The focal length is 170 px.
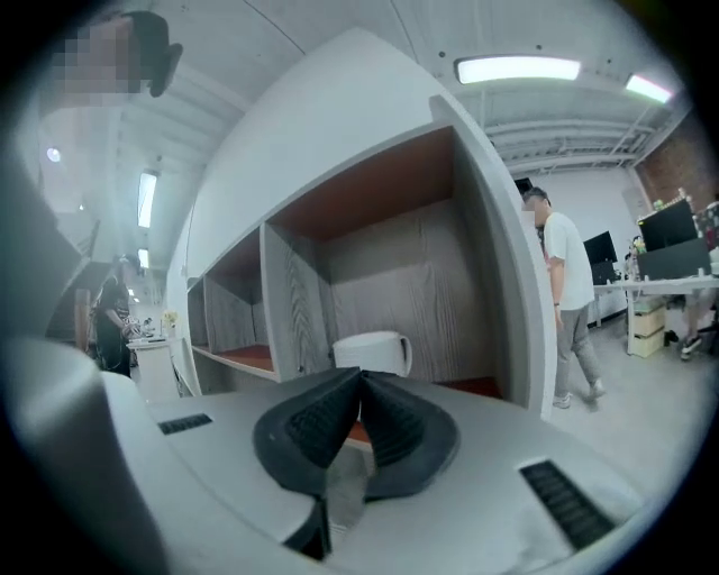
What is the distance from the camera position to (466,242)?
0.211m

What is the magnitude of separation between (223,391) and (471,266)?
3.009ft

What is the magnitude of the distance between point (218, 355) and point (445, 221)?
541mm

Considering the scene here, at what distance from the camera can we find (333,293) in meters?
0.308

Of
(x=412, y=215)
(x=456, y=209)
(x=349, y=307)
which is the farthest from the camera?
(x=349, y=307)

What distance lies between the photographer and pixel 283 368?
188 mm

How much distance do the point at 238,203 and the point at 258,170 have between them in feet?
0.577

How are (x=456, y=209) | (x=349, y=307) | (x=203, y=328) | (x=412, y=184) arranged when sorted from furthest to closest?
(x=203, y=328) > (x=349, y=307) > (x=456, y=209) > (x=412, y=184)

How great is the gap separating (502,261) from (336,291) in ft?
0.822

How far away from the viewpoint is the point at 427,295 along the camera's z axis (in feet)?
0.774

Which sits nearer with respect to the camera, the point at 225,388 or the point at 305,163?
the point at 305,163

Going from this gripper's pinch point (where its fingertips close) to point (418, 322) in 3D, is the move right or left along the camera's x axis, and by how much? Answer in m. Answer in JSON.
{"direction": "right", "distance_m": 0.095}

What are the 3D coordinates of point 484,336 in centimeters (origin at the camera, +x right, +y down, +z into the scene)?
(17.2, 7.3, 19.6)

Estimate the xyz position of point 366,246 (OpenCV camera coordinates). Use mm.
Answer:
(13, -62, 281)

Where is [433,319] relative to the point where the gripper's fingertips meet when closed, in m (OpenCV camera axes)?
(0.114, -0.001, 0.124)

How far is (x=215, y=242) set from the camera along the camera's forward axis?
0.729m

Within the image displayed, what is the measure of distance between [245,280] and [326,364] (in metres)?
0.383

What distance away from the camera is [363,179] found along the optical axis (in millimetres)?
176

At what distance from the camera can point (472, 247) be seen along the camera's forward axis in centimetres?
20.6

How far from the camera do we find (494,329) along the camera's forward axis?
181 millimetres

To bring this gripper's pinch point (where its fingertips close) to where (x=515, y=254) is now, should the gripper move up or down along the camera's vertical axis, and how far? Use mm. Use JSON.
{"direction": "up", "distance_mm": 76}

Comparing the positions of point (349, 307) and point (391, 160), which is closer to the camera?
point (391, 160)

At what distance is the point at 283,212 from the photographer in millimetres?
208

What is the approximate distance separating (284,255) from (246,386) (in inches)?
22.61

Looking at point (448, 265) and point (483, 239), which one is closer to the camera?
point (483, 239)

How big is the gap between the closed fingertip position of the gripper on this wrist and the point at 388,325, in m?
0.162

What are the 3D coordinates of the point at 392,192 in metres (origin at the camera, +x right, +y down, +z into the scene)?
(0.044, -0.119, 0.204)
